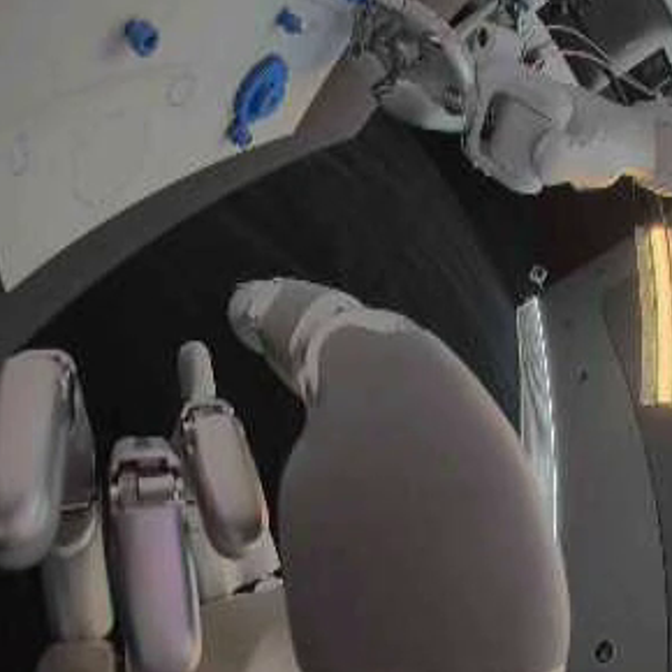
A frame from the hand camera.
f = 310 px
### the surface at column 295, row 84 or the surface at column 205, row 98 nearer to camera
the surface at column 205, row 98

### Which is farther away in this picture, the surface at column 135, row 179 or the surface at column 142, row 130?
the surface at column 135, row 179

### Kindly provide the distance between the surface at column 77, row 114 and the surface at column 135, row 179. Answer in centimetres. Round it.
approx. 9 cm

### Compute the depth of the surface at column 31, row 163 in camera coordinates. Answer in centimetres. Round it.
approx. 11 cm

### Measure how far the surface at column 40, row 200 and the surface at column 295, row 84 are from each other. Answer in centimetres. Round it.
approx. 28 cm

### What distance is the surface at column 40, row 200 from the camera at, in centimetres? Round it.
approx. 13 cm

